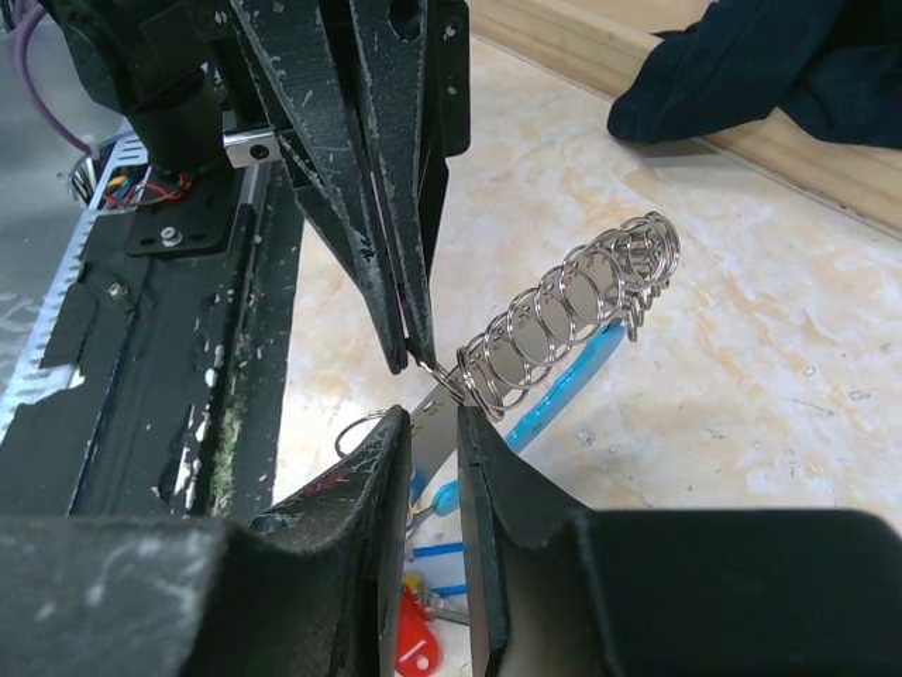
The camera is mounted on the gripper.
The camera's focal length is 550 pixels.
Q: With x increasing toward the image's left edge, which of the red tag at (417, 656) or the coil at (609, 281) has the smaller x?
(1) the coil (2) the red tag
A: 1
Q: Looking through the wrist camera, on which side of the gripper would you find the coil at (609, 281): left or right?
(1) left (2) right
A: 2
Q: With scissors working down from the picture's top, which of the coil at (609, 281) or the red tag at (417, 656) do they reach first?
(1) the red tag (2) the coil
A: 2
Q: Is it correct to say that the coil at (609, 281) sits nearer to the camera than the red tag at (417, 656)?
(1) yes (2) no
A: 1
